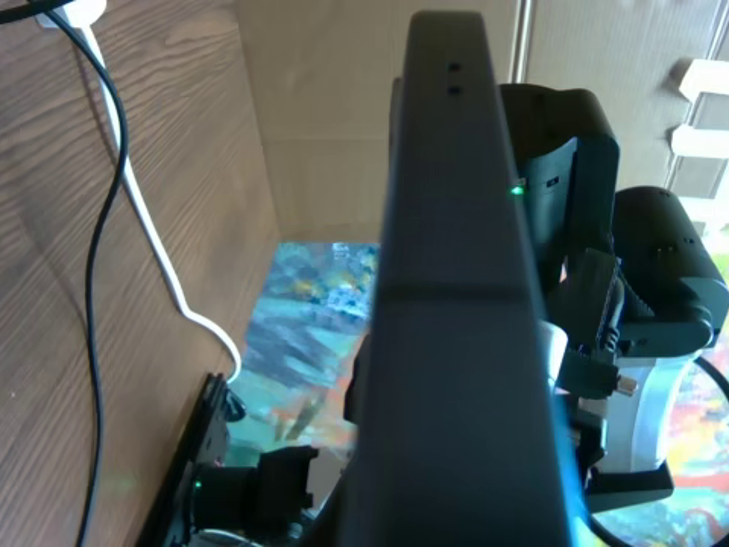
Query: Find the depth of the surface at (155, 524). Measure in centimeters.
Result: Depth: 49.3 cm.
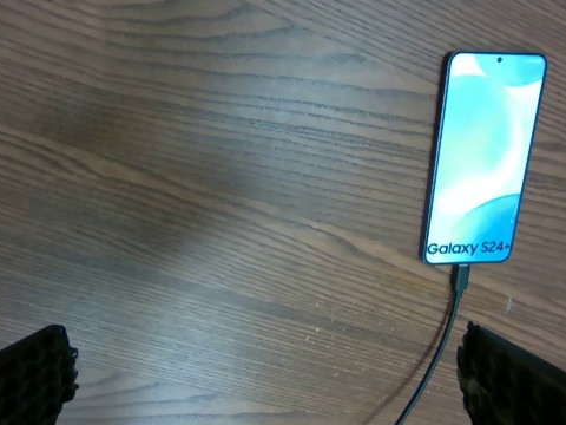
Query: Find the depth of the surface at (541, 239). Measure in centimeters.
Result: Depth: 33.4 cm.
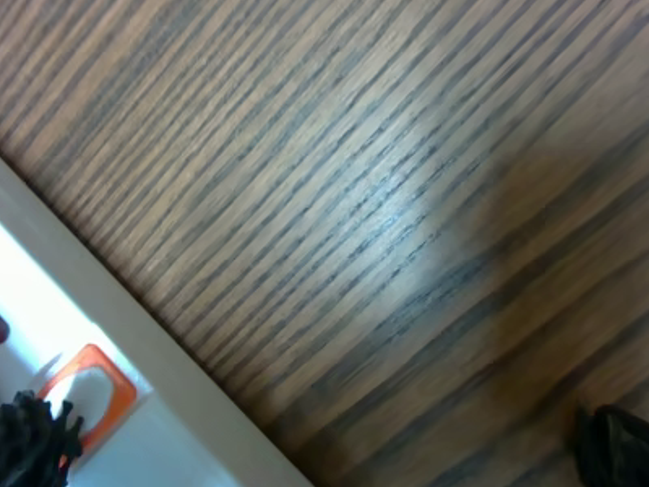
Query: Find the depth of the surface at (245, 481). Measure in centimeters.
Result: Depth: 10.3 cm.
